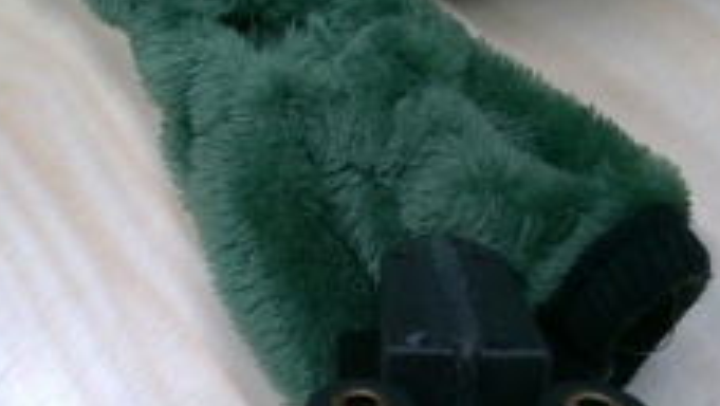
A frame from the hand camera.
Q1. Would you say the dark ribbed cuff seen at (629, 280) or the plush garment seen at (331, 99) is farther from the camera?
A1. From the camera's viewpoint, the farther of the dark ribbed cuff seen at (629, 280) and the plush garment seen at (331, 99) is the plush garment.

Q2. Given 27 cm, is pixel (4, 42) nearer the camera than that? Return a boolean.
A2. true

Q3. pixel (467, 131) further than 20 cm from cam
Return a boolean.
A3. false

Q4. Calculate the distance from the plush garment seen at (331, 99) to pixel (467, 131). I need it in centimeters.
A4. The vector from the plush garment seen at (331, 99) to pixel (467, 131) has a length of 2.1 cm.

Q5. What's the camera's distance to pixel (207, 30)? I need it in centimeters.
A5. The range from the camera to pixel (207, 30) is 11.6 cm.

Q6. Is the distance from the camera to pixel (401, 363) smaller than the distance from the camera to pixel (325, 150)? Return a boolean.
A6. true

